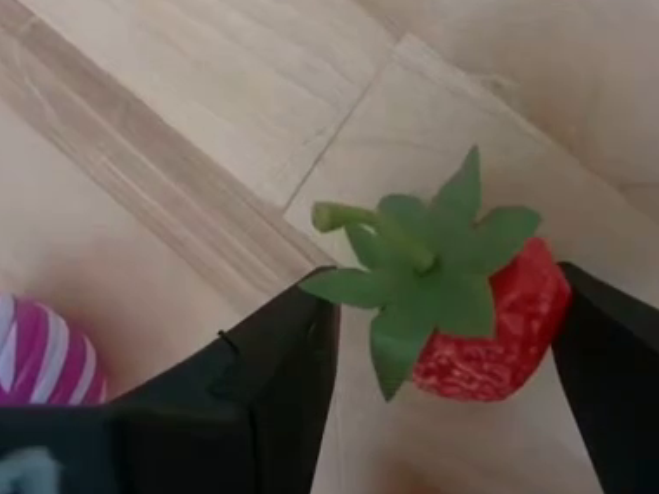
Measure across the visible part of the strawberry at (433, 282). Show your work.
True span: about 3.5 cm
Edge pixels: (401, 194), (475, 399)
Apparent span = sqrt((475 - 401)^2 + (399 - 194)^2) = 218 px
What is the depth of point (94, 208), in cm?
12.9
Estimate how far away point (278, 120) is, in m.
0.112
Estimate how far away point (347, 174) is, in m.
0.111
